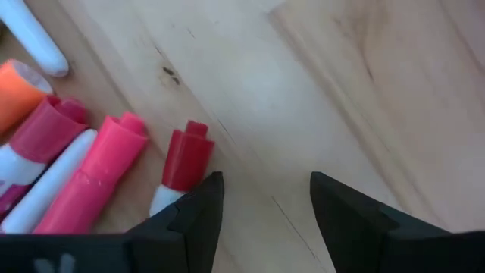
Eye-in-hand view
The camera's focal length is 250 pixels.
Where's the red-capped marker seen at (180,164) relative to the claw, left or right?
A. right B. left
B. left
